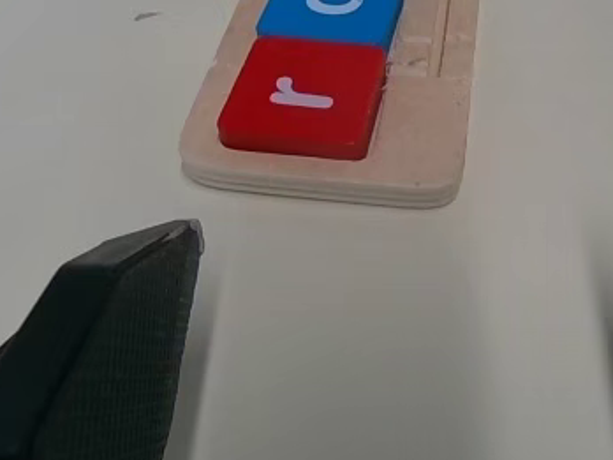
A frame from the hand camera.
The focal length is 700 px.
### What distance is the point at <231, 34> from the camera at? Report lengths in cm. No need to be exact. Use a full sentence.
The point at <231, 34> has a depth from the camera of 17 cm.

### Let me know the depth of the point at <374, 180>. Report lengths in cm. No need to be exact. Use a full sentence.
From the viewpoint of this photo, the point at <374, 180> is 14 cm away.

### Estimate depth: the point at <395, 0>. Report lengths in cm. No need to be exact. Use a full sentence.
From the viewpoint of this photo, the point at <395, 0> is 17 cm away.

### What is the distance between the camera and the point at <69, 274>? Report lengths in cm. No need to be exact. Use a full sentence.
The point at <69, 274> is at a depth of 8 cm.

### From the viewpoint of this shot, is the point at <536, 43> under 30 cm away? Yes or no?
Yes.

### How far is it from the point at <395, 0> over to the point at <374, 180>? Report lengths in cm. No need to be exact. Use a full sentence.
The distance of the point at <395, 0> from the point at <374, 180> is about 5 cm.

